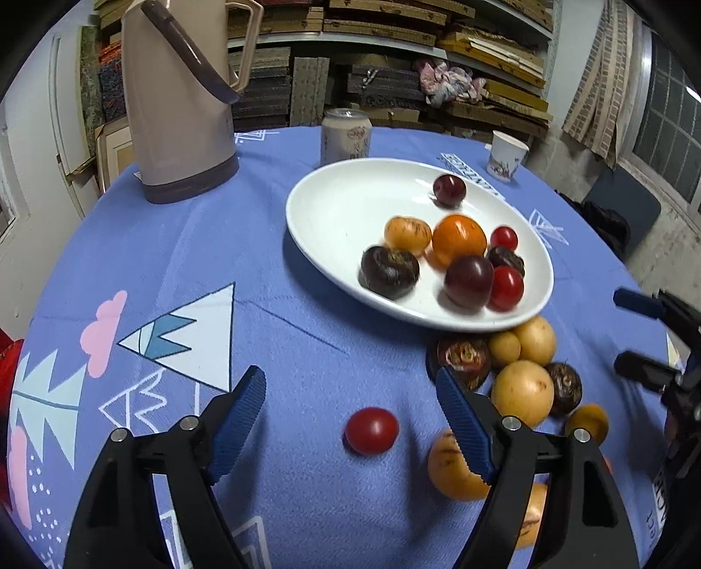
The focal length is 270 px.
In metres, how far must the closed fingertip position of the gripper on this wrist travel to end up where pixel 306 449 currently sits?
0.05

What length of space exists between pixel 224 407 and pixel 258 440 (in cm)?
6.4

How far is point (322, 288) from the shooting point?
0.672 feet

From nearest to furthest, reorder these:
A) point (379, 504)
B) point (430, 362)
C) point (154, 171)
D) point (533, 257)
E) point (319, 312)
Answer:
point (379, 504), point (430, 362), point (319, 312), point (533, 257), point (154, 171)

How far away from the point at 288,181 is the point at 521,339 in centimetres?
31.2

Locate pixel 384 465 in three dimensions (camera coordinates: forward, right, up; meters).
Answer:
(0.127, 0.018, -0.093)

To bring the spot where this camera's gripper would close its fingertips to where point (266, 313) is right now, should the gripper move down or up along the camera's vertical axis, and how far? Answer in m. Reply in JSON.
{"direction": "up", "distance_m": 0.024}

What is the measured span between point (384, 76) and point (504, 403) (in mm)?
1377

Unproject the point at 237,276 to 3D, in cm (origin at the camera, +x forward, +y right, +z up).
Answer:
(20.8, -9.4, 1.8)

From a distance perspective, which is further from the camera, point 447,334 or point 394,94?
point 394,94

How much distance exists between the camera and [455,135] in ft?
3.74

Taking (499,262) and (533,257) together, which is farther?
(533,257)

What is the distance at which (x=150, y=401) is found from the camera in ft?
0.43

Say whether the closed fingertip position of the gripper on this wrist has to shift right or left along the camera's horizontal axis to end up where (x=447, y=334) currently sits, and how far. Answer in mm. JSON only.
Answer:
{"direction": "right", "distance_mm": 62}

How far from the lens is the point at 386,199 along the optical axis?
0.953 ft

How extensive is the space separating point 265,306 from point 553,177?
183.7 centimetres

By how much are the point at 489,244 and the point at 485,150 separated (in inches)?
17.61

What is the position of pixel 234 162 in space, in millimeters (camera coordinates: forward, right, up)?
(329, -170, 197)

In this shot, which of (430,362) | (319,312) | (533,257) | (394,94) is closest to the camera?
(430,362)

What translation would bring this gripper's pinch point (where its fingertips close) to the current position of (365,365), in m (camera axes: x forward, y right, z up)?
(0.037, 0.009, -0.008)

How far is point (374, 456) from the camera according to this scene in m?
0.13

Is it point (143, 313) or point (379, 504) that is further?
point (143, 313)

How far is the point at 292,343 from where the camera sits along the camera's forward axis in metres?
0.17

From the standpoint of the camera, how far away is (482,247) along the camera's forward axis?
199mm

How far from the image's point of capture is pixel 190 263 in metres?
0.21

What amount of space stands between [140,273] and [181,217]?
95mm

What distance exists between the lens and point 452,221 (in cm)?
19.9
